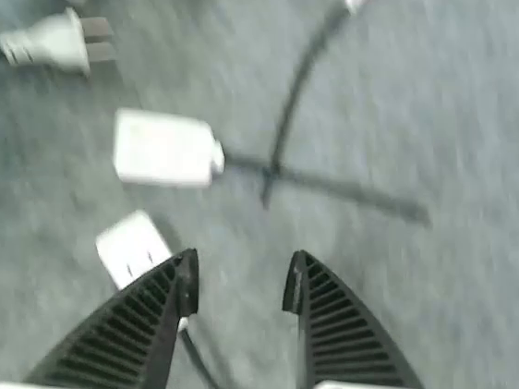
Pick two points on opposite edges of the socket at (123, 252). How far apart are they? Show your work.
True size ≈ 3.1 cm
Edge pixels: (103, 265), (158, 231)
Size in the image = √((158 − 103)² + (265 − 231)²) = 65 px
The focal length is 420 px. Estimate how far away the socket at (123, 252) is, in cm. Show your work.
Distance from the camera = focal length × true size / size in the image = 420 × 3.1 / 65 = 20.0 cm
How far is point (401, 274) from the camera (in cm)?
26.4
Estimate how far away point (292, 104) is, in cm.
24.9
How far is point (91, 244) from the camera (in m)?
0.224
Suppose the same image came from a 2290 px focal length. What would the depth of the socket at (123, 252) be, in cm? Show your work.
Distance from the camera = focal length × true size / size in the image = 2290 × 3.1 / 65 = 109.2 cm
